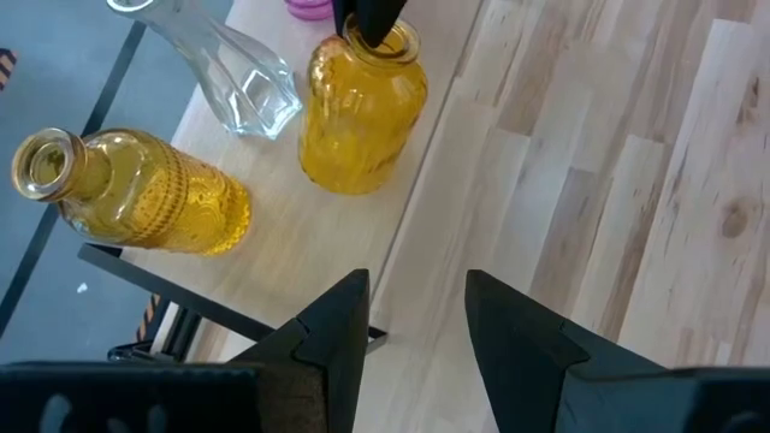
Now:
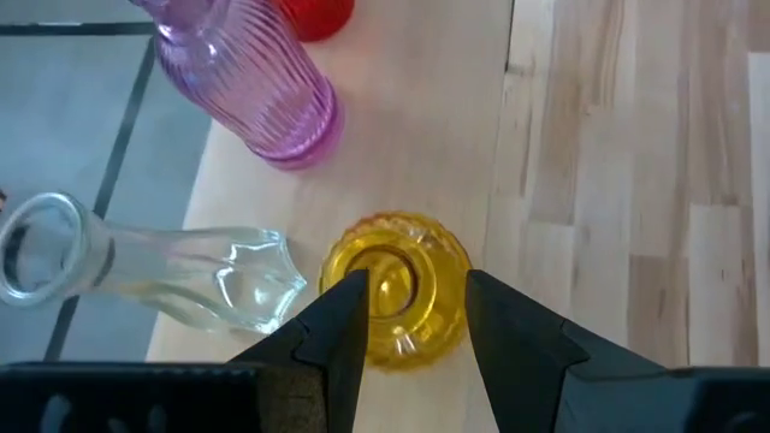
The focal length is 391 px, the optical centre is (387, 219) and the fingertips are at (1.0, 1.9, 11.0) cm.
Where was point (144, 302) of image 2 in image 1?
[188, 61]
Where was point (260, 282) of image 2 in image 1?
[268, 98]
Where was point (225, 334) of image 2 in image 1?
[235, 136]
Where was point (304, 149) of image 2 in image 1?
[321, 2]
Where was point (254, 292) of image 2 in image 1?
[264, 101]
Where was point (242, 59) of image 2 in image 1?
out of view
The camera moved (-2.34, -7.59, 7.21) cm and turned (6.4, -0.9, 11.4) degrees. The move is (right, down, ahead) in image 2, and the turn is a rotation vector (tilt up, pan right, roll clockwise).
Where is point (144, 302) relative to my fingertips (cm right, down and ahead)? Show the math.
Same point in image 1: (188, 61)
Lens distortion: small
With the camera's turn undone = (188, 61) rotated by (-6.4, 0.9, -11.4) degrees = (180, 150)
Shift in y = 150 - 302 = -152 px
Pixels from centre = 150 - 219 = -69 px
Depth = (focal length * move down - pixels from centre * move ahead) / shift = (391 * (-7.59) - (-69) * 7.21) / (-152) = (-2967.69 - (-497.49)) / (-152) = -2470.2 / (-152) = 16.3 cm
Right of the camera = (x - centre x) * depth / focal length = (144 - 387) * 16.3 / 391 = -10.1 cm
Down from the camera = (y - centre y) * depth / focal length = (302 - 219) * 16.3 / 391 = 3.5 cm
From the fingertips = (right, down, depth) - fingertips = (-10.1, 3.5, 16.3) - (1.0, 1.9, 11.0) = (-11.1, 1.6, 5.3) cm
Between the fingers? no
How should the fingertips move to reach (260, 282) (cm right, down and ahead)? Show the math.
Same point in image 1: (268, 98)
Lens distortion: small
With the camera's turn undone = (268, 98) rotated by (-6.4, 0.9, -11.4) degrees = (261, 169)
Shift in y = 169 - 282 = -113 px
Pixels from centre = 169 - 219 = -50 px
Depth = (focal length * move down - pixels from centre * move ahead) / shift = (391 * (-7.59) - (-50) * 7.21) / (-113) = (-2967.69 - (-360.5)) / (-113) = -2607.19 / (-113) = 23.1 cm
Right of the camera = (x - centre x) * depth / focal length = (260 - 387) * 23.1 / 391 = -7.5 cm
Down from the camera = (y - centre y) * depth / focal length = (282 - 219) * 23.1 / 391 = 3.7 cm
From the fingertips = (right, down, depth) - fingertips = (-7.5, 3.7, 23.1) - (1.0, 1.9, 11.0) = (-8.5, 1.8, 12.1) cm
Between the fingers? no
